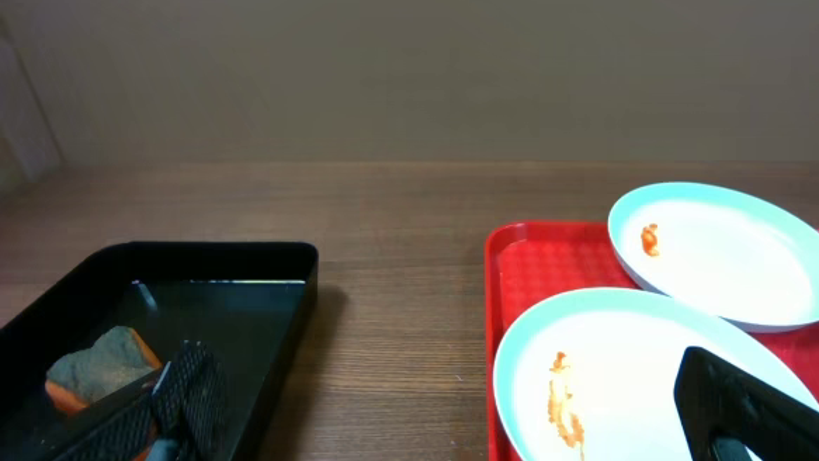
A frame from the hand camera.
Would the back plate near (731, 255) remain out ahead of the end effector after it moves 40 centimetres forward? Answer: Nope.
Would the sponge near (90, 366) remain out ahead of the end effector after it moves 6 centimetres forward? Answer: Yep.
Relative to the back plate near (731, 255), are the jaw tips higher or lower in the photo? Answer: Lower.
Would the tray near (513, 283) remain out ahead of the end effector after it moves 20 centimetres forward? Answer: Yep.
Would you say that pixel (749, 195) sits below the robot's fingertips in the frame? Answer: Nope.
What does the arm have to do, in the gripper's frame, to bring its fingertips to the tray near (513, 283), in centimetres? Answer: right by 5.3, down by 15.3 and forward by 25.1
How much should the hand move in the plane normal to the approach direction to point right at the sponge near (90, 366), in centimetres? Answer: left by 21.6 and down by 13.0
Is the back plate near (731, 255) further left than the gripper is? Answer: Nope.
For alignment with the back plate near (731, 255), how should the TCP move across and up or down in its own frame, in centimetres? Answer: right by 25.0 and down by 14.0
